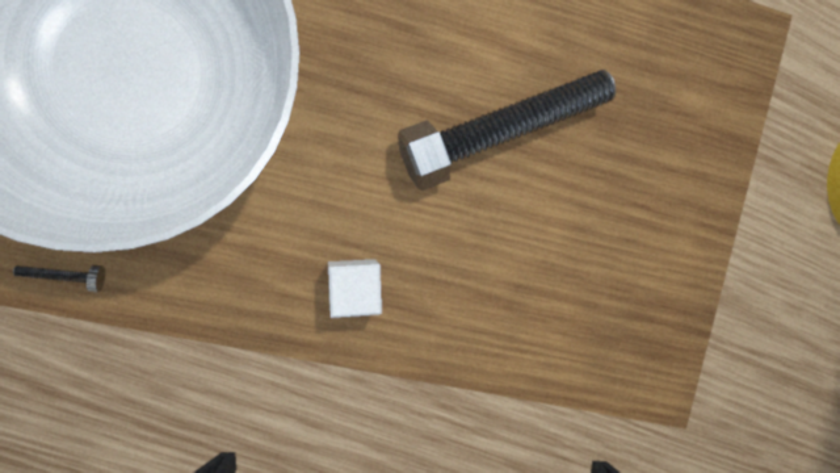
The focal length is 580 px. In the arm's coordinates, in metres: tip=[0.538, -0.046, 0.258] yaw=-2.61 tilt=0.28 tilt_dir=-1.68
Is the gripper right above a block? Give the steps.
Block: at (355, 288)
Going straight down, the gripper lands at: (357, 303)
Offset right in the picture ≈ -0.001 m
Offset up in the picture ≈ 0.008 m
Picture right, in the arm's axes = (cos(yaw), sin(yaw)) = (cos(-2.61), sin(-2.61)) = (-0.862, -0.507)
Picture up, in the arm's axes = (-sin(yaw), cos(yaw)) = (0.507, -0.862)
Move = offset right · picture right + offset up · picture up = -0.001 · (-0.862, -0.507) + 0.008 · (0.507, -0.862) = (0.005, -0.006) m
Target = tip + move = (0.538, -0.046) + (0.005, -0.006) = (0.543, -0.052) m
Distance to move = √(0.005² + (-0.006)²) = 0.008 m
Lined up (within 0.02 m)? 0.008 < 0.02, so yes
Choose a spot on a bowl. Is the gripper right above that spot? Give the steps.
Bowl: at (137, 114)
Going straight down, the gripper lands at: (357, 303)
Offset right in the picture ≈ -0.117 m
Offset up in the picture ≈ 0.098 m
Picture right, in the arm's axes = (cos(yaw), sin(yaw)) = (cos(-2.61), sin(-2.61)) = (-0.862, -0.507)
Picture up, in the arm's axes = (-sin(yaw), cos(yaw)) = (0.507, -0.862)
Move = offset right · picture right + offset up · picture up = -0.117 · (-0.862, -0.507) + 0.098 · (0.507, -0.862) = (0.151, -0.025) m
Target = tip + move = (0.538, -0.046) + (0.151, -0.025) = (0.689, -0.071) m
Distance to move = √(0.151² + (-0.025)²) = 0.153 m
Lined up (within 0.02 m)? 0.153 ≥ 0.02, so no
